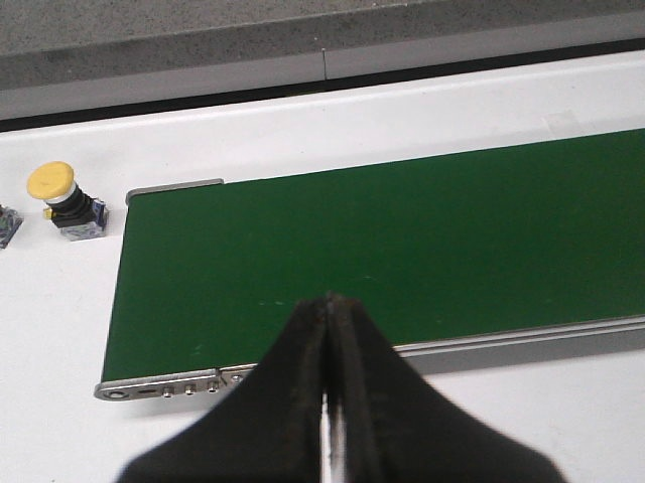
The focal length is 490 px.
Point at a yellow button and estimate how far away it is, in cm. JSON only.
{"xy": [50, 181], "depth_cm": 40.4}
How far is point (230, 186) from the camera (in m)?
0.393
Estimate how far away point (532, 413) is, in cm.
34.7
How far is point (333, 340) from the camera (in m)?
0.100
